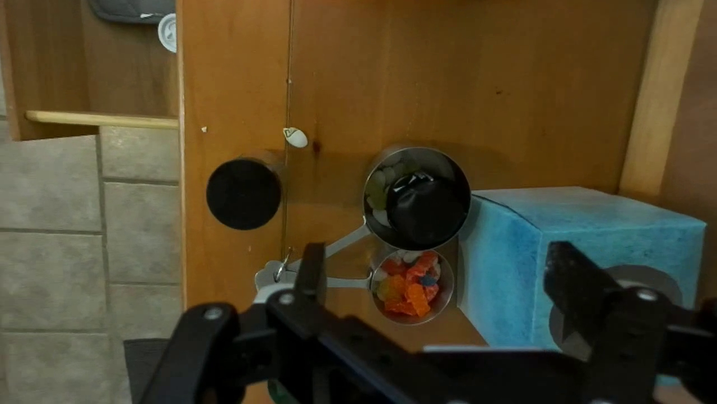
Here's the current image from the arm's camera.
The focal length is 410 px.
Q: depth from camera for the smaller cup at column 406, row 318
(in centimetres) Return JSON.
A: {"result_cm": 36.4}
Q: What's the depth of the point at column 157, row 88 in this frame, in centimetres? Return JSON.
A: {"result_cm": 55.1}
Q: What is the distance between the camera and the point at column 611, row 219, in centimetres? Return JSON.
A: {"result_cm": 26.4}
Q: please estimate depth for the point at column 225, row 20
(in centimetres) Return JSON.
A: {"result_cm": 31.4}
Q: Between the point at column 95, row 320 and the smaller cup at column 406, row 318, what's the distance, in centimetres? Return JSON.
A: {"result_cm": 123.0}
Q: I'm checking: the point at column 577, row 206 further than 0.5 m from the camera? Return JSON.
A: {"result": false}
